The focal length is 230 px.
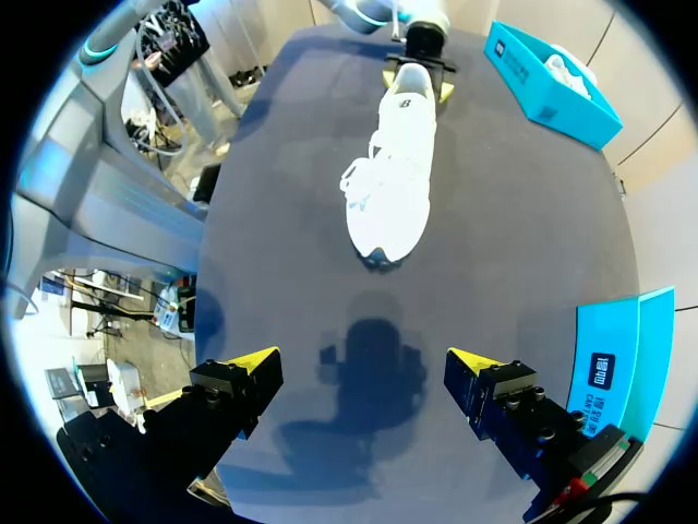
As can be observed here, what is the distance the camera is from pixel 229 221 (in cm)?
32.7

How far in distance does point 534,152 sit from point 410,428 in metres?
0.530

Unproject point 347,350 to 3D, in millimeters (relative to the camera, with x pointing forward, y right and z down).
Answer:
(280, -22, 105)

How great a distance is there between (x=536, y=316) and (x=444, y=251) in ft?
0.584

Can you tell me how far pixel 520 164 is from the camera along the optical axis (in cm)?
31.4

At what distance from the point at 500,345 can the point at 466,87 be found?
1.711 feet

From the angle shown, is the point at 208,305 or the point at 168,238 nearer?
the point at 208,305

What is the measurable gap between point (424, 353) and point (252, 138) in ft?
1.568

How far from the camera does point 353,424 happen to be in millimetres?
260

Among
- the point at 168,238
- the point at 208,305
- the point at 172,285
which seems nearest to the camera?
the point at 208,305

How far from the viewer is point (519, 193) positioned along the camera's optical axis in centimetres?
30.4

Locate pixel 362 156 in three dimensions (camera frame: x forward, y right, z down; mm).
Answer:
(330, -3, -175)

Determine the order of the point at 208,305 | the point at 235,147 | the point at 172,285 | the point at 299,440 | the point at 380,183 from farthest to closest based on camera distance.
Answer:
the point at 172,285
the point at 235,147
the point at 208,305
the point at 299,440
the point at 380,183

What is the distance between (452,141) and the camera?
32.8 centimetres

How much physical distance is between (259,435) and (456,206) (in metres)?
0.460

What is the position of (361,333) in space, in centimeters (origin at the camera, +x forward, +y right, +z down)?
(28.3, -0.4, 8.2)

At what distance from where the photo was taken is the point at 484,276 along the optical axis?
0.285 m

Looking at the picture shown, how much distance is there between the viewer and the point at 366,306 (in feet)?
0.949

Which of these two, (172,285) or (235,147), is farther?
(172,285)

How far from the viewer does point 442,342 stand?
0.274 m

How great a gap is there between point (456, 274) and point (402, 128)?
7.92 inches

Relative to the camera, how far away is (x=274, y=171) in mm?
337
